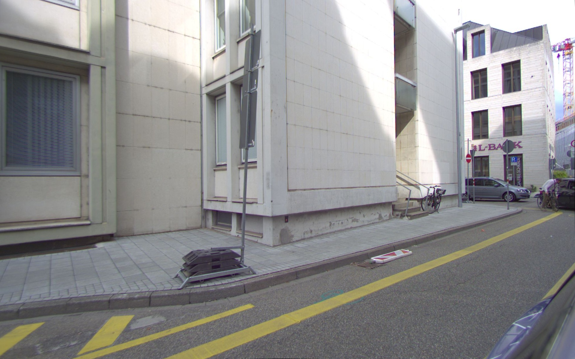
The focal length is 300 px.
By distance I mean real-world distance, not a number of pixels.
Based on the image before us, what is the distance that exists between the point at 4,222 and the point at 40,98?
2.62 m

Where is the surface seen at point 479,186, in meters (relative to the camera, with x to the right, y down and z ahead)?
(13.60, 0.70, 20.59)

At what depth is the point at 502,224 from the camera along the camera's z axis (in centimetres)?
988

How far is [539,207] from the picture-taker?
14.8 metres

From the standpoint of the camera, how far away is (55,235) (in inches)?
246

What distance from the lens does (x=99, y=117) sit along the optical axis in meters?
6.80

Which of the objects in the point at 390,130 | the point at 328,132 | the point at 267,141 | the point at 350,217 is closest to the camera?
the point at 267,141

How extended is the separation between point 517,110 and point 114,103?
30.7 m

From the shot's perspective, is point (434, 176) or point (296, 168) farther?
point (434, 176)

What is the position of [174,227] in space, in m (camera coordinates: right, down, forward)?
(-3.05, 1.38, 8.27)

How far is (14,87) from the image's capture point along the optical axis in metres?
7.58

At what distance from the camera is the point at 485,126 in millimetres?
31603

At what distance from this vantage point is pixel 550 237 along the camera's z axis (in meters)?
7.60

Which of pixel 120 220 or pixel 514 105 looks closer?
pixel 120 220

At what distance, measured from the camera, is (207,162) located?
8625 mm

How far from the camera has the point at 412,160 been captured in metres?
12.1

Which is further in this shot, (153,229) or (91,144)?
(153,229)

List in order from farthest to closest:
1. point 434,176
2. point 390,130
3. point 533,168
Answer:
point 533,168 > point 434,176 > point 390,130

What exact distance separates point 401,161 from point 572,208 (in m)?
8.55

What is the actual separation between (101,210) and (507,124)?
3104cm

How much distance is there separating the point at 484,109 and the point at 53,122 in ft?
104

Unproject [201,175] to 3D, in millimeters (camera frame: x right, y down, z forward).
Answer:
(-2447, -7, 8803)

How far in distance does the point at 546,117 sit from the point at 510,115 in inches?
238
